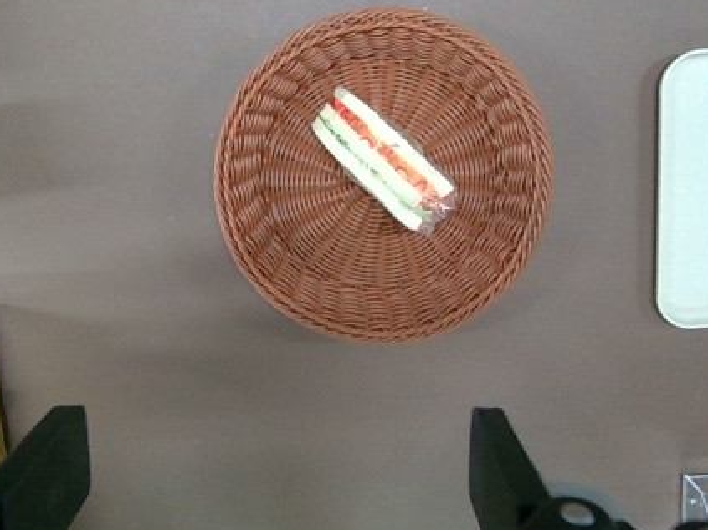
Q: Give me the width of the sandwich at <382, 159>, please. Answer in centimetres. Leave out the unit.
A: 5.1
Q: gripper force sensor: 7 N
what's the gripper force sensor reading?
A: 7 N
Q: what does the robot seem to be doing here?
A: it looks like it's either placing a wrapped sandwich in a wicker basket or getting ready to pick it up.
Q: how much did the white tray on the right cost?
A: i can't tell its price from a photo.
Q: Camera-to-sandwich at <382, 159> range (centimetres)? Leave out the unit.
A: 51.9
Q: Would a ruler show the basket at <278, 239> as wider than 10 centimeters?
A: Yes.
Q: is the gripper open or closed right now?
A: it's open, with a wide gap between the two black fingers.
